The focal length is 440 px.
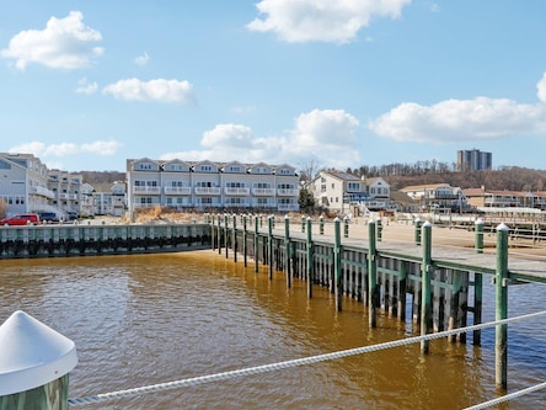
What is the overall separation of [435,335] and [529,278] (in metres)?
7.50

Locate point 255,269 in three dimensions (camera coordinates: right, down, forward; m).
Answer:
(-1.05, 3.97, 27.58)

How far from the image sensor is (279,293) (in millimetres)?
20277

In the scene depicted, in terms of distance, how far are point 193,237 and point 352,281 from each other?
86.9 ft

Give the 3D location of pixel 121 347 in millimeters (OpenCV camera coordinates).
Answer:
(-4387, 4171, 13318)

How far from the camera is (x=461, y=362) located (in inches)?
428

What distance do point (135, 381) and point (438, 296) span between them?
851 centimetres

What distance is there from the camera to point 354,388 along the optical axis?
982 centimetres

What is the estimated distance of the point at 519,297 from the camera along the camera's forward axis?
1865 cm

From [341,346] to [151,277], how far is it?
16.8 m

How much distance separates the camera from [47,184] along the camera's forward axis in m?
79.4

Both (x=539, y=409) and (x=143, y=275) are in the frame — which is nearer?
(x=539, y=409)

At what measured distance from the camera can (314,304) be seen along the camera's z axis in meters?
17.7

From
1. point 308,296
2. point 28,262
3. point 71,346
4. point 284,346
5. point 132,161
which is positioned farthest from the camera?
point 132,161

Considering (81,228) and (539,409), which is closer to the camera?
(539,409)

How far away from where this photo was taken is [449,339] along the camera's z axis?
12.2 m

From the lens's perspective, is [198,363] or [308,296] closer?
[198,363]

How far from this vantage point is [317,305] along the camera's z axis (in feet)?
57.2

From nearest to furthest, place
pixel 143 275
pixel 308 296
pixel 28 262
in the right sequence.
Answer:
pixel 308 296 → pixel 143 275 → pixel 28 262

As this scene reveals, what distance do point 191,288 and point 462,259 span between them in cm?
1438

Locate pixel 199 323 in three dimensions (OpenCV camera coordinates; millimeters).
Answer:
(-2512, 4124, 15684)

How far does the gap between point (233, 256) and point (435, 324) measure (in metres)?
24.1

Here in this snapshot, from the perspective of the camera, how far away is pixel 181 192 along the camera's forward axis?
230 ft
